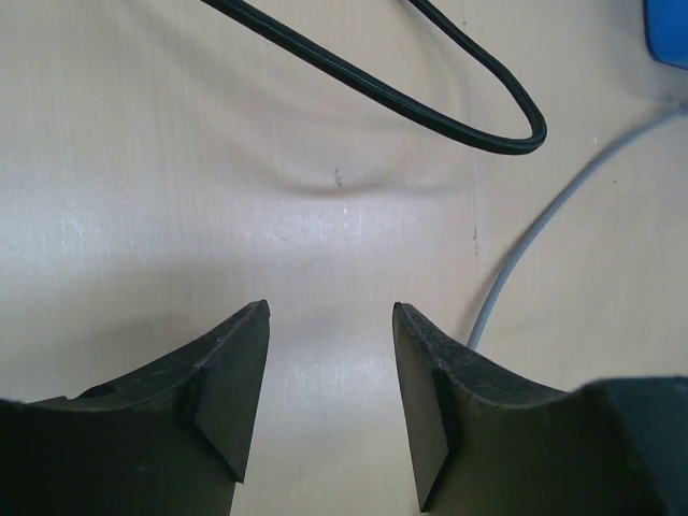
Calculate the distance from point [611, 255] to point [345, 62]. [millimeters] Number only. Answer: 302
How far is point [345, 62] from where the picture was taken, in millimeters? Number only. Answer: 141
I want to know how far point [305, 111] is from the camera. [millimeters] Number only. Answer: 216
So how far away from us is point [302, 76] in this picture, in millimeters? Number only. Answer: 216
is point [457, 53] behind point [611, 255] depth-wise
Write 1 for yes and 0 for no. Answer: 0
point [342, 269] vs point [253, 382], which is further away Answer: point [342, 269]
